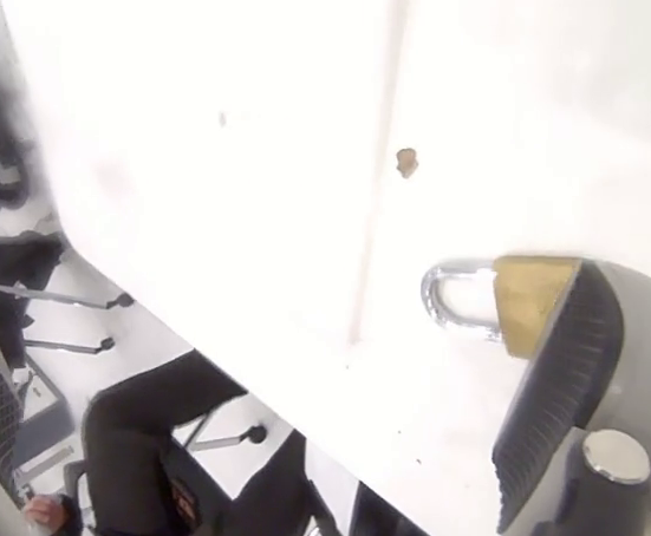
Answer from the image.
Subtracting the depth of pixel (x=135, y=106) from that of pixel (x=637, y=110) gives -7.9 in.
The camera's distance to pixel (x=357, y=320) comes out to 12.6 in.
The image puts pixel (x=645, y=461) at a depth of 3.0 in.
